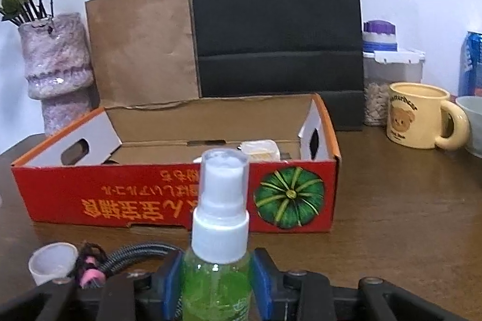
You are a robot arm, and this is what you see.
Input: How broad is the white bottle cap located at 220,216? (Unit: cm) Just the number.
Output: 1.7
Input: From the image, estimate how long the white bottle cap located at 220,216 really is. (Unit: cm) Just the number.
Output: 4.1
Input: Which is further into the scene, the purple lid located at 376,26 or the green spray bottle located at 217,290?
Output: purple lid
